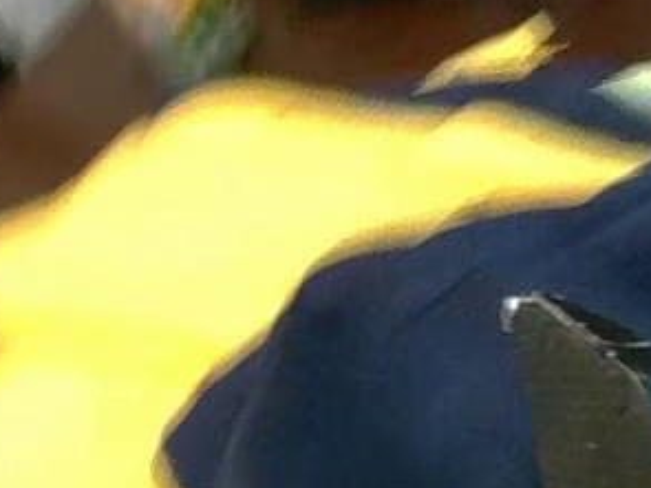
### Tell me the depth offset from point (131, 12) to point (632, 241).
-34.3cm

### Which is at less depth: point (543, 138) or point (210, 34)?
point (543, 138)

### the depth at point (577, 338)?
10.2cm

